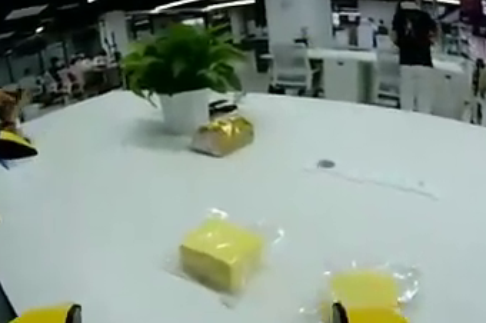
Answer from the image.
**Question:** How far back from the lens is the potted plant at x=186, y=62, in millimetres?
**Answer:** About 778 mm.

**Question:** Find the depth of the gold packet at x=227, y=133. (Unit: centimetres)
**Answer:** It's about 70.3 cm away.

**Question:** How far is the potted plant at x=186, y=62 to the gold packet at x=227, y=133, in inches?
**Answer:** About 9.7 in, straight-line.

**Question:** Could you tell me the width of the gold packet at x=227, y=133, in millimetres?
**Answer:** My estimate is 85 mm.

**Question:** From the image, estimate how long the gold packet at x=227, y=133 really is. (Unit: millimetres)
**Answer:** I make the gold packet at x=227, y=133 about 157 mm.

